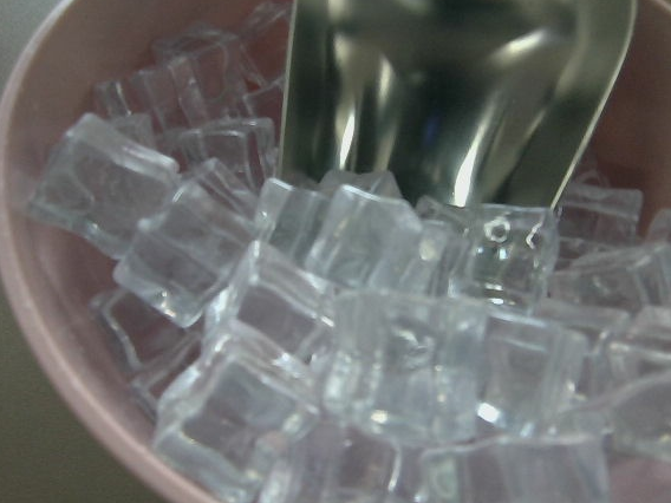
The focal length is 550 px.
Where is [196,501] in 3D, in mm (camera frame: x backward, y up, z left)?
(-74, -33, 19)

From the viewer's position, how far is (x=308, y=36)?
17.6cm

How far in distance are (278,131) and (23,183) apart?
0.086 meters

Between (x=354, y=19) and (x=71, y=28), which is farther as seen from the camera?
(x=354, y=19)

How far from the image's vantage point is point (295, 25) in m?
0.176

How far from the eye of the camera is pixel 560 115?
144 millimetres

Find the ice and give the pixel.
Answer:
(393, 347)

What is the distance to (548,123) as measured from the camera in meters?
0.145

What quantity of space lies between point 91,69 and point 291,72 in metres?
0.061

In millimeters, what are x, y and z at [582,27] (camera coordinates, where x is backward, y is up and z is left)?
(-165, 68, -75)

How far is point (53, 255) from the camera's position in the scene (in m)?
0.112

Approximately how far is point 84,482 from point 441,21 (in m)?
0.192

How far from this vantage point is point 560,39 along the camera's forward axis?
16.7 cm

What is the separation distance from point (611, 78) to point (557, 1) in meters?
0.028

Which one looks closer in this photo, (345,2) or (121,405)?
(121,405)

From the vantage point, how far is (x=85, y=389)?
79 millimetres

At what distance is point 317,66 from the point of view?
179mm

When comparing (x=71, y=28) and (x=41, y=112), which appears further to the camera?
(x=71, y=28)
